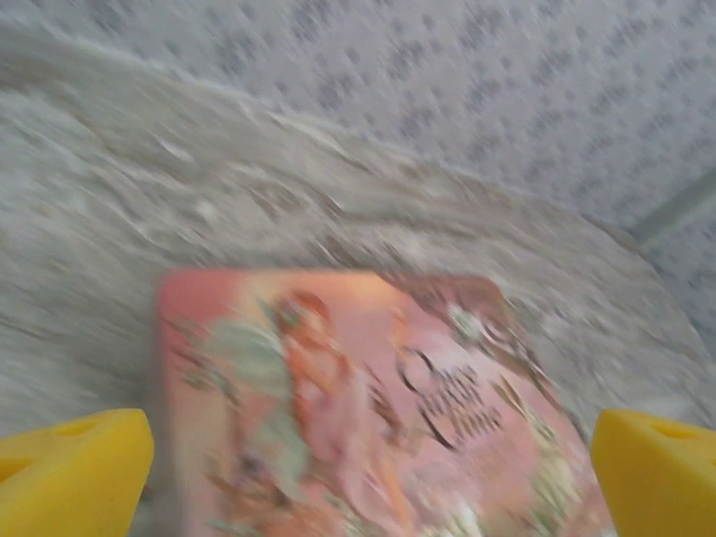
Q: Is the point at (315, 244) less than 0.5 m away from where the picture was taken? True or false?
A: true
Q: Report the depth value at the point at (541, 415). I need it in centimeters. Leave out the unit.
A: 28.0
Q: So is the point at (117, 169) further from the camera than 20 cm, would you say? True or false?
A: true
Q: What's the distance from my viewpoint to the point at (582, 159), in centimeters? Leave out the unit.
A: 67.1
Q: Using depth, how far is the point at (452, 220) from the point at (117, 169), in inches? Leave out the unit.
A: 14.0
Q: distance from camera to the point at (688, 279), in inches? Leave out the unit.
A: 30.1
